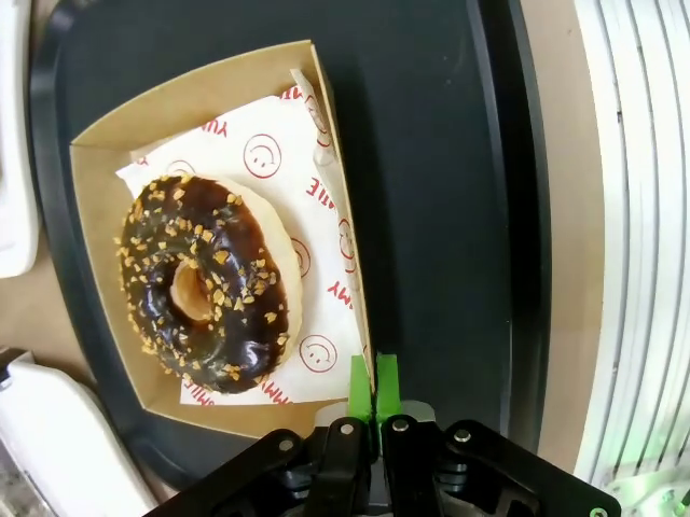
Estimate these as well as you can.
Question: Need the farther of the tray near x=431, y=162 and the point at x=207, y=460 from the camera. Format: JSON
Answer: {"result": "point at x=207, y=460"}

Question: Find a cardboard holder. Give the pixel, then the depth in cm. Format: JSON
Answer: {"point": [109, 231], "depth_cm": 16.3}

Question: camera to the point at x=177, y=83 distance pls
[cm] Format: JSON
Answer: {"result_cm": 12.0}

Question: If you stretched a string from the point at x=193, y=330 straight to the point at x=65, y=467, how long would it be (cm)? Format: JSON
Answer: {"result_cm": 34.6}

